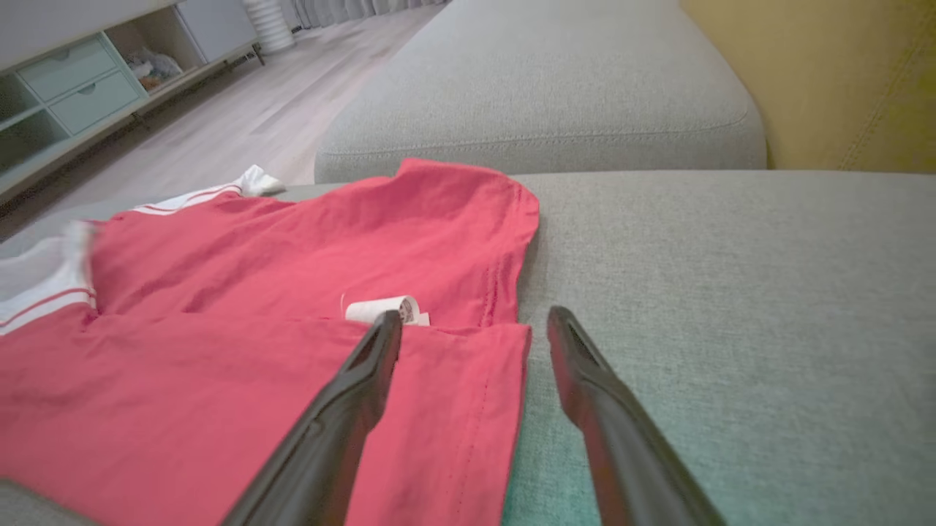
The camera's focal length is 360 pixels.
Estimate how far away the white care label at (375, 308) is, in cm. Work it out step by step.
True size ≈ 3.2 cm
Edge pixels: (347, 307), (419, 311)
Size in pixels = √((419 − 347)² + (311 − 307)²) = 72 px
Depth = focal length × true size ÷ size in pixels = 360 × 3.2 ÷ 72 = 16.0 cm
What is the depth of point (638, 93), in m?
0.379
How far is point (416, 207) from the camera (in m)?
0.225
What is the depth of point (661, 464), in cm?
6.2
